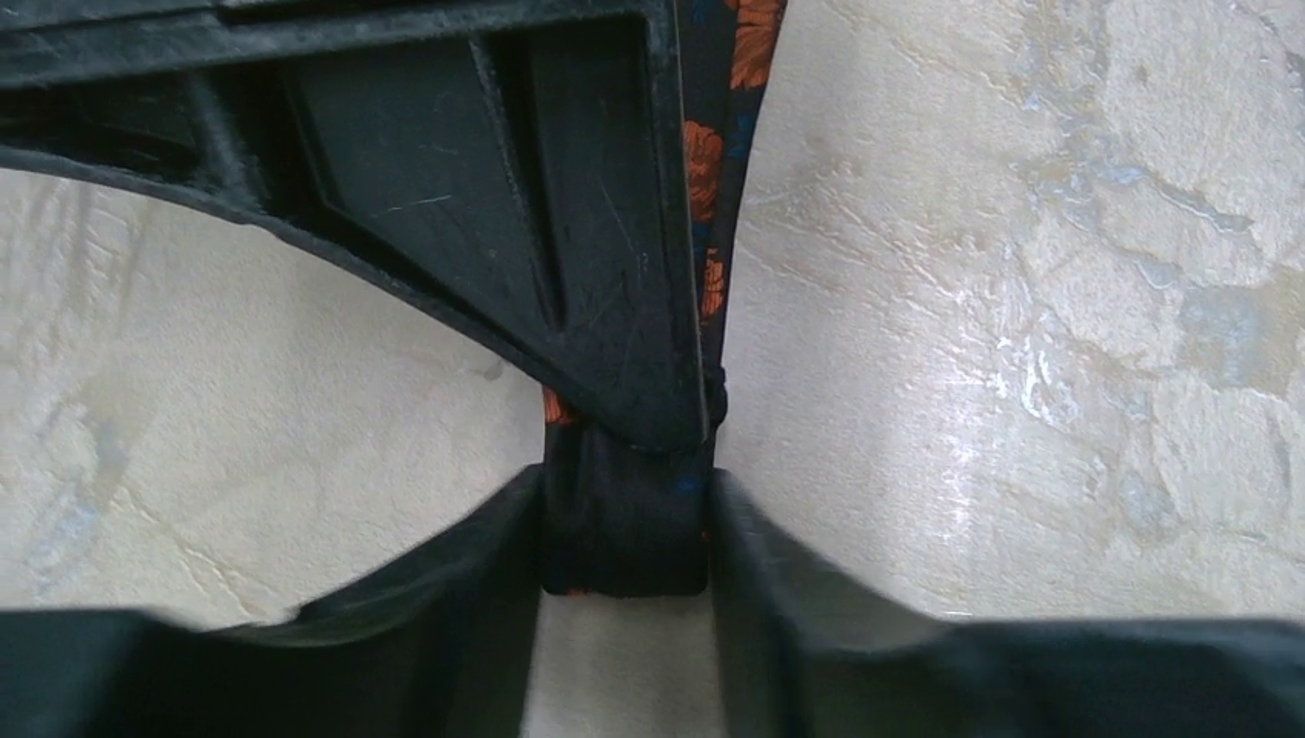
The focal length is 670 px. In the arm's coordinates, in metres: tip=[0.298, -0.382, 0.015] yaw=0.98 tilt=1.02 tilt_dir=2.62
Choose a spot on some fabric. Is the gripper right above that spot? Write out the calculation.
Fabric: at (622, 492)
Where the gripper would land: (628, 481)
Error right in the picture ≈ 0.003 m
Error up in the picture ≈ -0.002 m
Picture right, in the arm's axes = (cos(yaw), sin(yaw)) = (cos(0.98), sin(0.98)) = (0.557, 0.830)
Picture up, in the arm's axes = (-sin(yaw), cos(yaw)) = (-0.830, 0.557)
Move = error right * picture right + error up * picture up = 0.003 * (0.557, 0.830) + (-0.002) * (-0.830, 0.557) = (0.003, 0.001) m
New position = tip + move = (0.298, -0.382) + (0.003, 0.001) = (0.301, -0.381) m
Distance to move = sqrt(0.003^2 + 0.001^2) = 0.003 m
Lined up (within 0.02 m)? 0.003 < 0.02, so yes
